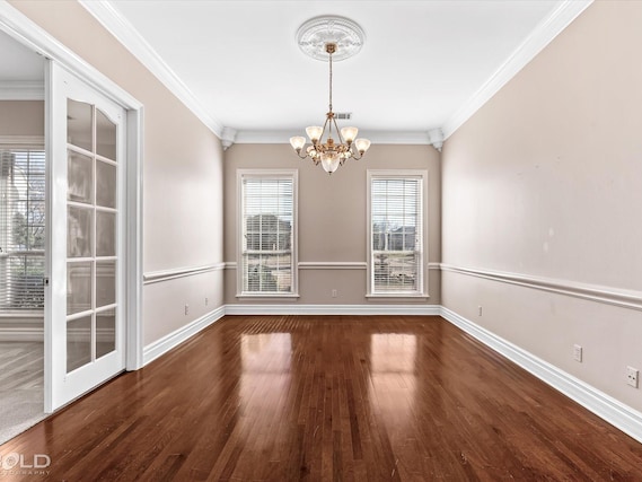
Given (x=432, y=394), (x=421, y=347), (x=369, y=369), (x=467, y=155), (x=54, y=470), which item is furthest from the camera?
(x=467, y=155)

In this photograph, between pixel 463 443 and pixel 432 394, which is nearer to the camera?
pixel 463 443

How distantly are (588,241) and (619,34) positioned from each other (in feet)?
4.54

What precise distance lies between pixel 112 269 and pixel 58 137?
119cm

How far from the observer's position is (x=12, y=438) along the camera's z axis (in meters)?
2.23

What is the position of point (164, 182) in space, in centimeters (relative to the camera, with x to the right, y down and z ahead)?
(-173, -65, 410)

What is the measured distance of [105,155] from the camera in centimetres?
323

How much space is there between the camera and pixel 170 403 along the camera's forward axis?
2732mm

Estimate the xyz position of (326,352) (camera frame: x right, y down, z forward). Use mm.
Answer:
(65, 1215, 3973)

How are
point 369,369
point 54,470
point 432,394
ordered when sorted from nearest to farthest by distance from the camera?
1. point 54,470
2. point 432,394
3. point 369,369

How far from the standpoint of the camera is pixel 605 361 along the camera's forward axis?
244 cm

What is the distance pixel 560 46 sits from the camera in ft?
9.71

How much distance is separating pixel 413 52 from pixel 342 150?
118cm

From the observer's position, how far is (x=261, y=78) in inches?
167

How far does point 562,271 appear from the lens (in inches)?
115

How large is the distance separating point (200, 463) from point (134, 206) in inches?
95.0

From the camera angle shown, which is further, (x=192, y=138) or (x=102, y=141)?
(x=192, y=138)

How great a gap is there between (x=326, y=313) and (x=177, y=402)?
3728 millimetres

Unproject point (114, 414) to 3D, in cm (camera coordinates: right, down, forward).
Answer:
(-140, 118, 254)

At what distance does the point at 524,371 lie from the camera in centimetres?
333

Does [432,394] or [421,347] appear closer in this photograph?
[432,394]

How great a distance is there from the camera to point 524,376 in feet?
10.6

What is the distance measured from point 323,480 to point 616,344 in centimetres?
209
